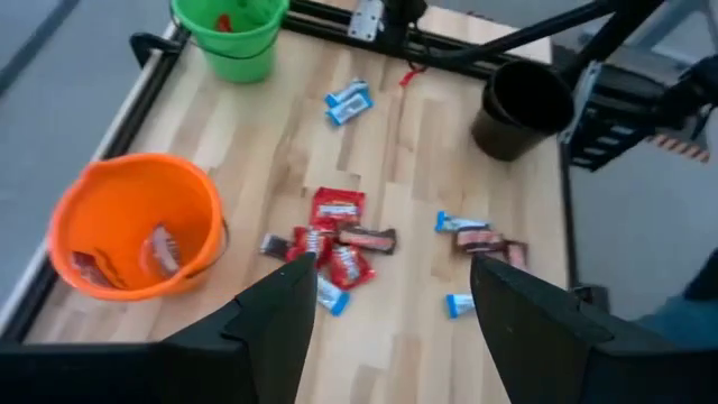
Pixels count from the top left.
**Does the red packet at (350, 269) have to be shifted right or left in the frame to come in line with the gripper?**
right

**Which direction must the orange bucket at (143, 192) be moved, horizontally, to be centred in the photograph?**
right

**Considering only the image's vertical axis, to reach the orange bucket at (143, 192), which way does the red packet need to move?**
up

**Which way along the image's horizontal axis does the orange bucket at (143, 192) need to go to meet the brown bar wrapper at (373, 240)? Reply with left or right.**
right

